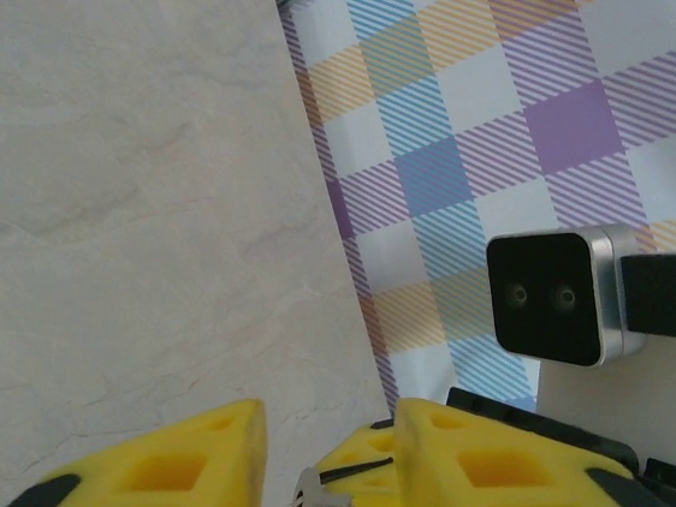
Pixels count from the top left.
Which is nearest the camera out of the spot at pixel (125, 213) and the spot at pixel (621, 29)?

the spot at pixel (125, 213)

How far does the spot at pixel (298, 148) lie from the point of view of this shot, in inches?

23.0 in

How much distance separates the camera from the spot at pixel (138, 290), in inches?

12.7 in

Which sits in front relative to the camera, the spot at pixel (437, 250) or the spot at pixel (42, 340)?

the spot at pixel (42, 340)

For this image, determine the depth of the spot at pixel (47, 107). [inches]

11.6 in

